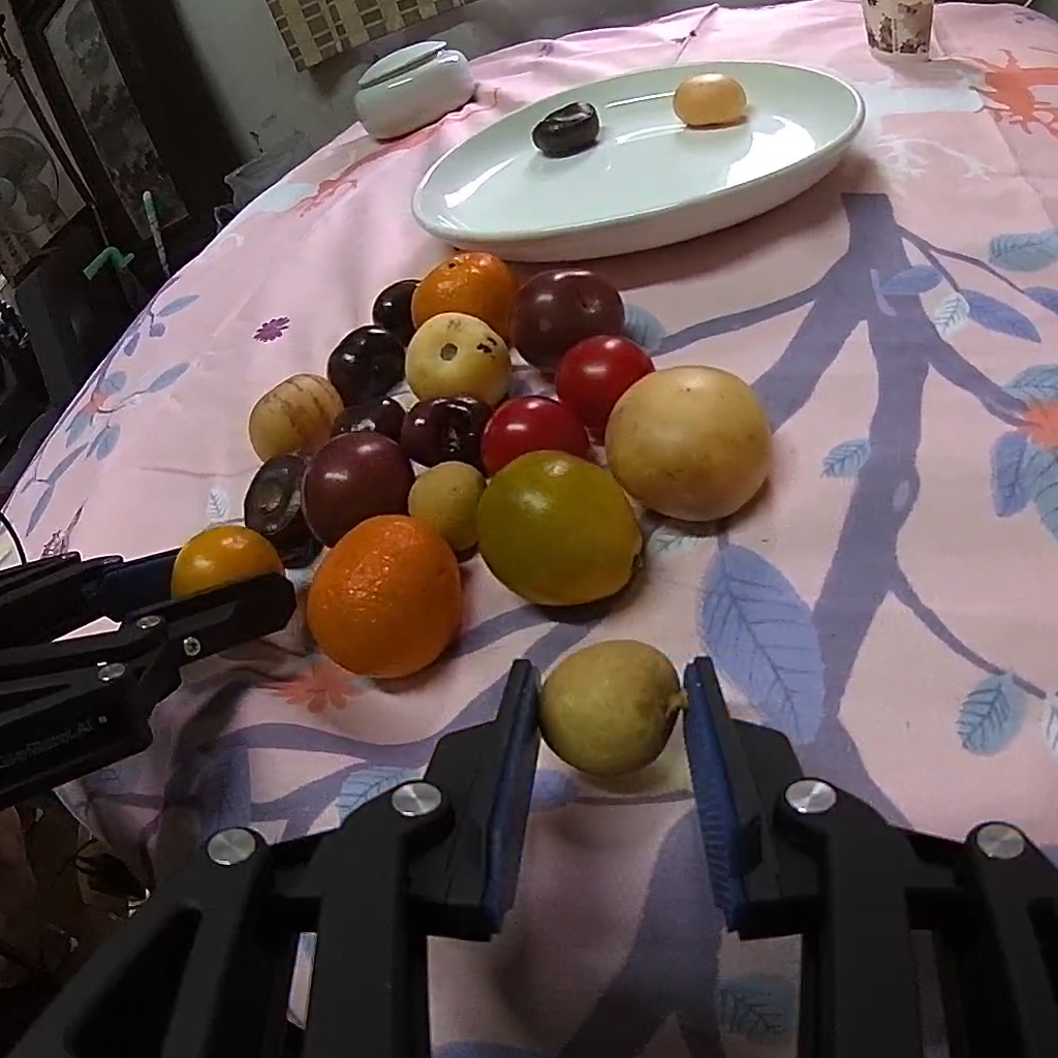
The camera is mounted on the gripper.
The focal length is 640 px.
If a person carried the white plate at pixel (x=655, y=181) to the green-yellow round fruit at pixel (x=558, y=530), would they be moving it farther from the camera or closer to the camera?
Closer
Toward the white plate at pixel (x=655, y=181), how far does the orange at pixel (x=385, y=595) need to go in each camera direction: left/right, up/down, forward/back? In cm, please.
7.9 centimetres right; 20.1 centimetres up; 15.6 centimetres forward
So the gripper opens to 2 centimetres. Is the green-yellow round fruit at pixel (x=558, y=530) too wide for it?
Yes
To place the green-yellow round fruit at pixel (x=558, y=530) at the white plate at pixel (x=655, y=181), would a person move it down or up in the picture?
Up
